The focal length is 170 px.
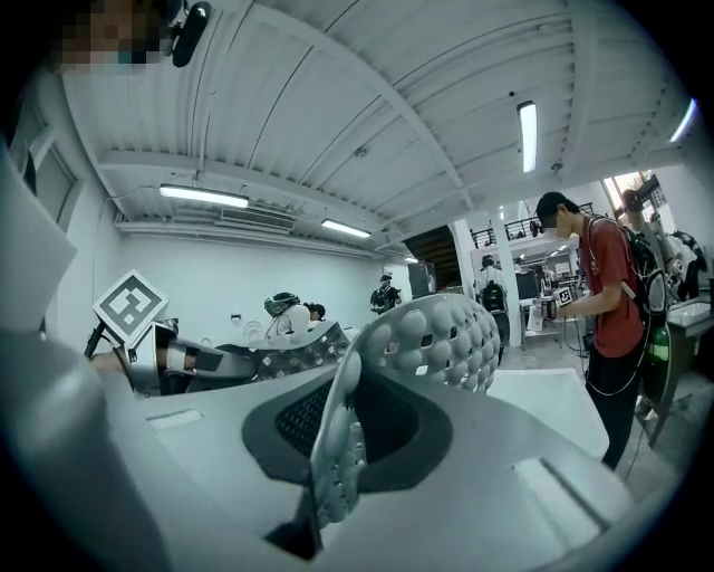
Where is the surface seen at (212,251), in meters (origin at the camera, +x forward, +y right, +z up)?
(2.488, -2.598, 0.580)

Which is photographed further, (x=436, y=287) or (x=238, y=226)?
(x=436, y=287)

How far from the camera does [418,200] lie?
2.712 meters

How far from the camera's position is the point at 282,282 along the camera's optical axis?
3.308 meters

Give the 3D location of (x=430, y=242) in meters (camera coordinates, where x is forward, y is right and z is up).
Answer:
(4.018, 1.866, 1.039)

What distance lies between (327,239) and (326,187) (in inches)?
73.35

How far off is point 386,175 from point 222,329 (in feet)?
11.755

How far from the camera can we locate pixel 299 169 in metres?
1.800

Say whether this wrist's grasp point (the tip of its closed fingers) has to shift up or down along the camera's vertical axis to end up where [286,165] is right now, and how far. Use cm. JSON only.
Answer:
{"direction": "up", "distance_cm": 147.3}

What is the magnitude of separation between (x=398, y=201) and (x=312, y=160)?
1624 mm

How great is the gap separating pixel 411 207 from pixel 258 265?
10.264ft

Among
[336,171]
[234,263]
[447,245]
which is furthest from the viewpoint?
[447,245]

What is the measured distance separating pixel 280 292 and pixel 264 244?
1032 millimetres

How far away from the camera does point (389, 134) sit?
1421 mm

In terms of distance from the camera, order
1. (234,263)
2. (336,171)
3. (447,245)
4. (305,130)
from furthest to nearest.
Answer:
(447,245), (234,263), (336,171), (305,130)

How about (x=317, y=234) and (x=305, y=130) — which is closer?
(x=305, y=130)

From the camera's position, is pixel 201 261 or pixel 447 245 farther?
pixel 447 245

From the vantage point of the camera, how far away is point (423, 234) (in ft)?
13.126

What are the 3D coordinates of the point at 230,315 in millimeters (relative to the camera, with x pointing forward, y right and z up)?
(2572, -2234, -560)

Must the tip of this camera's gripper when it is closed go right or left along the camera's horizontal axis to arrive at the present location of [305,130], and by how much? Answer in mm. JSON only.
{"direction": "left", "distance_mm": 495}

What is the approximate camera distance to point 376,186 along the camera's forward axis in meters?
2.296

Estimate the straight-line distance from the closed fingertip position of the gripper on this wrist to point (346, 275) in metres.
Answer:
4.319

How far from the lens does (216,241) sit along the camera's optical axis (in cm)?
251.0

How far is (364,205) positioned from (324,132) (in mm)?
1509

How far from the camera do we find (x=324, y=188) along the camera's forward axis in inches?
88.18

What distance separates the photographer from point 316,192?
2254mm

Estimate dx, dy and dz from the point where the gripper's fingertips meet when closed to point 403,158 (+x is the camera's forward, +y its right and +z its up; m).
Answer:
(1.654, 0.584, 1.602)
